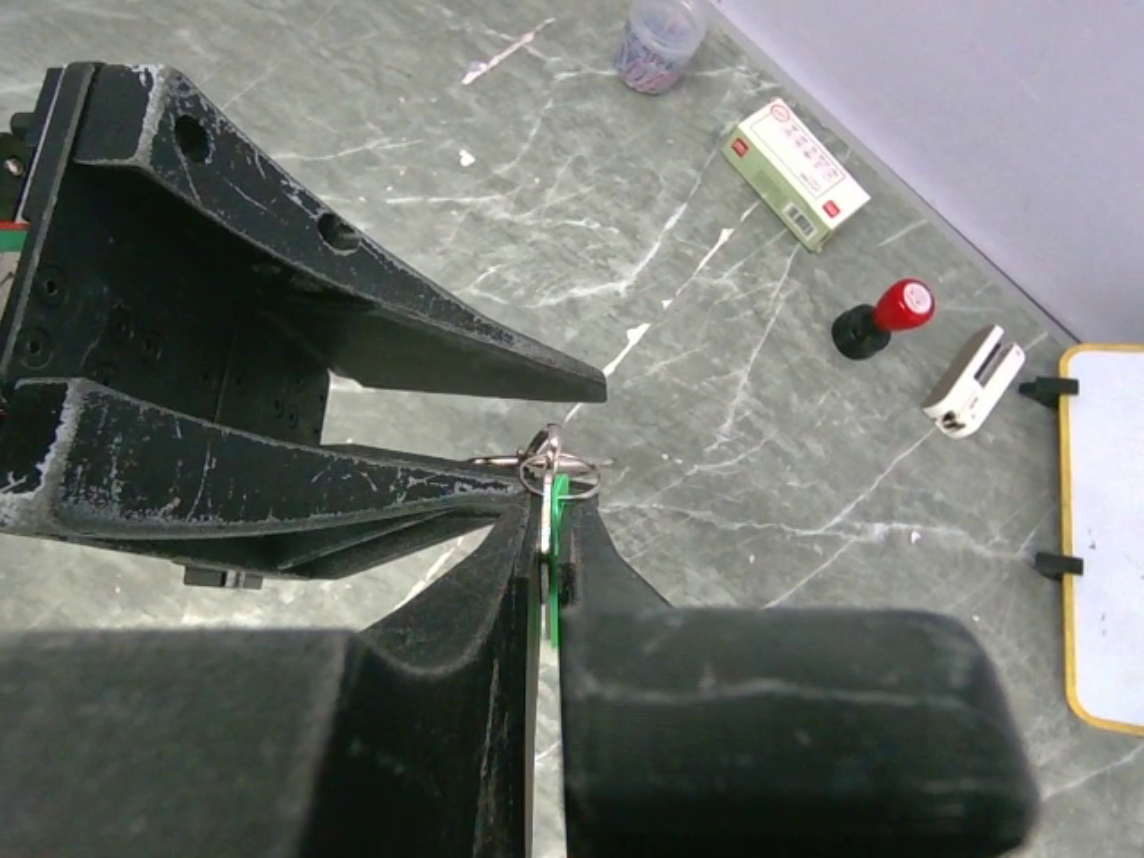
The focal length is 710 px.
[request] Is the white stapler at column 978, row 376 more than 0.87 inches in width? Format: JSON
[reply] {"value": true}
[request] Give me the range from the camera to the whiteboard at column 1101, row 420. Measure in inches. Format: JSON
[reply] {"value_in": 21.9}
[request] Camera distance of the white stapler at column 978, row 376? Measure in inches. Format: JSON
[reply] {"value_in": 21.8}
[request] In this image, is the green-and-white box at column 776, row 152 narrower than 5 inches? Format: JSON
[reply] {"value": true}
